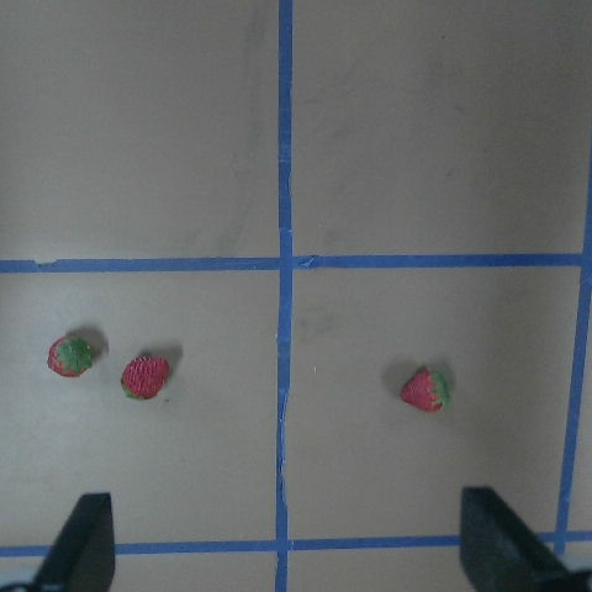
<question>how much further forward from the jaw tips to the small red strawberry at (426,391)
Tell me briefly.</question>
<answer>274 millimeters from the fingertips.</answer>
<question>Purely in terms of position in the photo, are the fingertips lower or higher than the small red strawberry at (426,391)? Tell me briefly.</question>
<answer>In the photo, the fingertips appear lower than the small red strawberry at (426,391).</answer>
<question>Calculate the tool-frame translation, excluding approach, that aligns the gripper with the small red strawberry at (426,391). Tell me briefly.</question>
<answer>Move 127 millimeters right and 42 millimeters down.</answer>
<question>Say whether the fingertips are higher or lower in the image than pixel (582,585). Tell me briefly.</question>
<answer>In the image, the fingertips appear higher than pixel (582,585).</answer>
